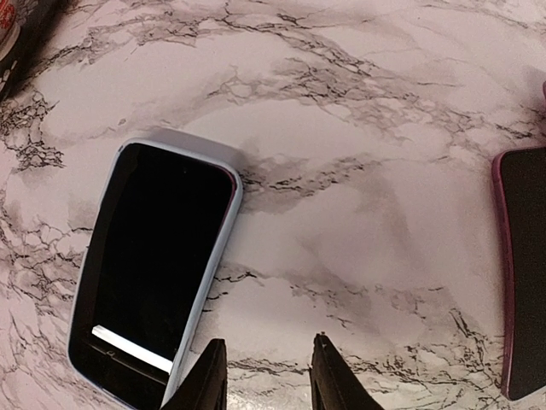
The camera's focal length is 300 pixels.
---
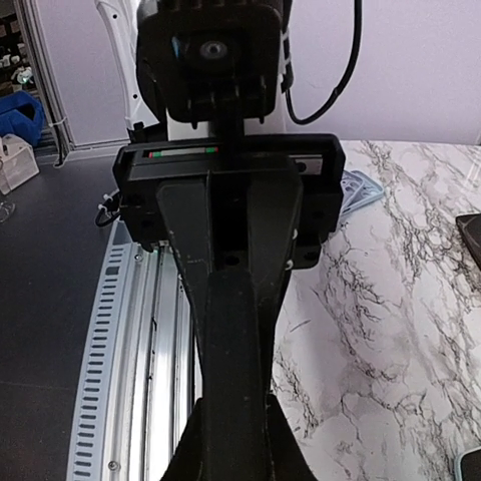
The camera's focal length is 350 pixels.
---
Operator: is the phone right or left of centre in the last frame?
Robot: right
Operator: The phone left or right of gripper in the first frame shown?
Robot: left
